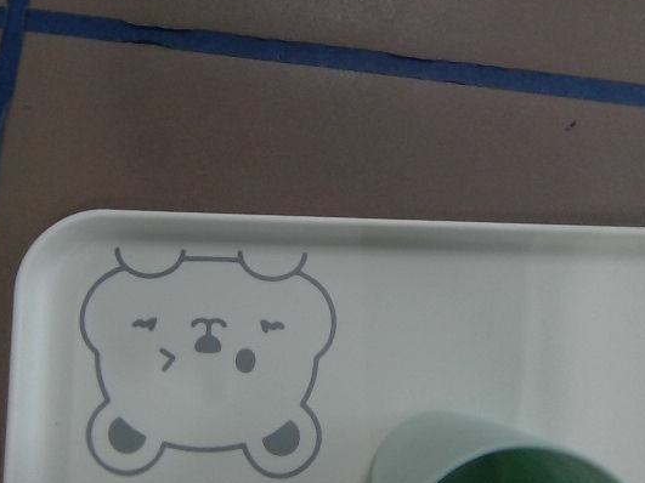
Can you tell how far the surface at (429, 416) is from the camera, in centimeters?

Approximately 23 centimeters.

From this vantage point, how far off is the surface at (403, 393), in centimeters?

Approximately 23 centimeters.

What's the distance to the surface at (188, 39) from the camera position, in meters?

Approximately 0.24 meters.

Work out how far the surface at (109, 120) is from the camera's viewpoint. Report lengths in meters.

Approximately 0.23 meters.

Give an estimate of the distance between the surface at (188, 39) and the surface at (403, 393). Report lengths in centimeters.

Approximately 17 centimeters.

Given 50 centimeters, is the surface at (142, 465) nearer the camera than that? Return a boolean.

True

